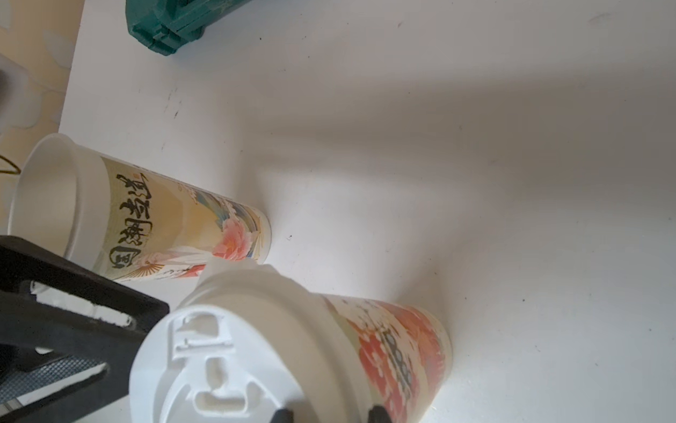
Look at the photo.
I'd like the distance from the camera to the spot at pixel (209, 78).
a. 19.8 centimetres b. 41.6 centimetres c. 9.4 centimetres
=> b. 41.6 centimetres
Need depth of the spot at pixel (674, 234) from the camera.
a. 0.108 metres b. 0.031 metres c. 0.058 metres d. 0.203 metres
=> d. 0.203 metres
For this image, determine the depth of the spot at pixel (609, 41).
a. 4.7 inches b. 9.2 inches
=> b. 9.2 inches
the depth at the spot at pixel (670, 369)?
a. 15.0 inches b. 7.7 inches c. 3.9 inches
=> b. 7.7 inches
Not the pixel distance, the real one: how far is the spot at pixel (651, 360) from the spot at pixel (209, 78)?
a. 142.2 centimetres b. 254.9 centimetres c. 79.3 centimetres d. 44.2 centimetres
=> d. 44.2 centimetres
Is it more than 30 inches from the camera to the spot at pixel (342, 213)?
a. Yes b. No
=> b. No
